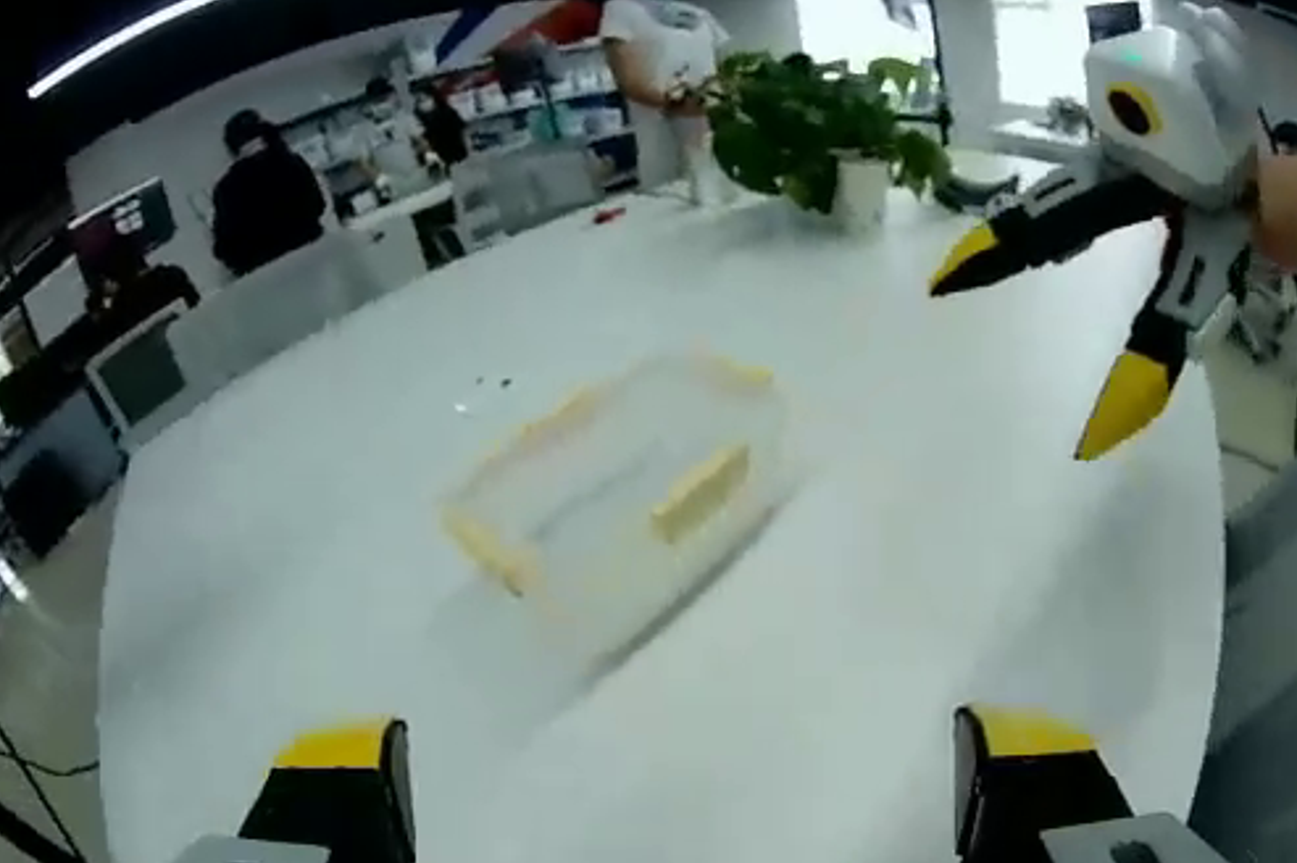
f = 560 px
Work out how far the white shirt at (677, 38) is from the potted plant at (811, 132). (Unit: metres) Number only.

1.087

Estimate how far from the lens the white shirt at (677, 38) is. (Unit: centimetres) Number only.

132.2

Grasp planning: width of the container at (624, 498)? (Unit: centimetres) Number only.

12.9

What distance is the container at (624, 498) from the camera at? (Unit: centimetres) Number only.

34.8

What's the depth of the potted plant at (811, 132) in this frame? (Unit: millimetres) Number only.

644

